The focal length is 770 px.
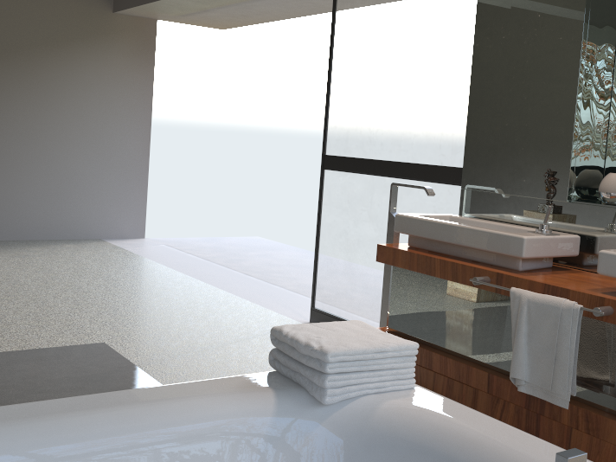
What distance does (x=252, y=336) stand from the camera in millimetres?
4533

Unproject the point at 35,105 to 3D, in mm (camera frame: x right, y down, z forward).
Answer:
(-2646, -1218, 7292)

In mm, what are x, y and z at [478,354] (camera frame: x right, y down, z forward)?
(693, 499, 3180)

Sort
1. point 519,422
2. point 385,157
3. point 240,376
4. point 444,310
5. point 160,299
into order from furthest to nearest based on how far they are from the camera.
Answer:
point 385,157
point 160,299
point 444,310
point 519,422
point 240,376

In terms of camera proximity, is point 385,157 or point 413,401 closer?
point 413,401

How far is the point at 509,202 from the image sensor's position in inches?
140

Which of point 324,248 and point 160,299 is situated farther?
point 324,248

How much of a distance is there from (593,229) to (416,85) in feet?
12.1

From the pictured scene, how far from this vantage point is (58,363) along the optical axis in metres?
3.73

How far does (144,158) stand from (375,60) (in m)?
2.66

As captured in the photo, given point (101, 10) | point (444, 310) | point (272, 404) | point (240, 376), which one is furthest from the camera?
point (101, 10)

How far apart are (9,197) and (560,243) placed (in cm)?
570

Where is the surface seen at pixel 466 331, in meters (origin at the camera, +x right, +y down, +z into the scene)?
(0.66, 0.42, 3.23)

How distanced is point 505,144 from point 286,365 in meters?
1.86

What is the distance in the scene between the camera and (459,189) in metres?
6.16

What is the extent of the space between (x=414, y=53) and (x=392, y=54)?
283 millimetres

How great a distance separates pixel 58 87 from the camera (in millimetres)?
7396

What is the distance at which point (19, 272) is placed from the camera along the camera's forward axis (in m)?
5.86

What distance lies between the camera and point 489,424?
1931 millimetres

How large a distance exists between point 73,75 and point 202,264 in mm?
2386

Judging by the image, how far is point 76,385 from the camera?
11.3 feet

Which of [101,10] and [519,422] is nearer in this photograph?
[519,422]

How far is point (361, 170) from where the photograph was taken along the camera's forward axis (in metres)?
4.55
